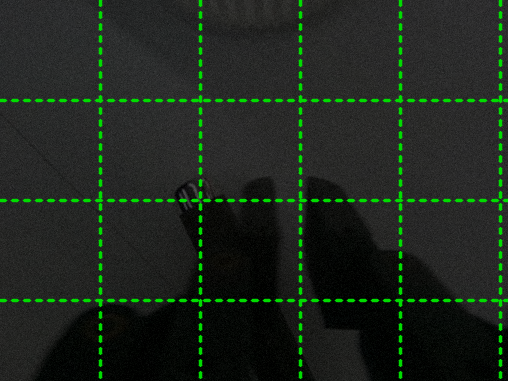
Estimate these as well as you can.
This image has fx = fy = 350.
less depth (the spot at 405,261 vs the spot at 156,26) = the spot at 405,261
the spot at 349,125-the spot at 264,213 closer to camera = the spot at 264,213
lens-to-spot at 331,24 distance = 15.1 cm
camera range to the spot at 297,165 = 14.5 cm
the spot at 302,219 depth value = 14.2 cm
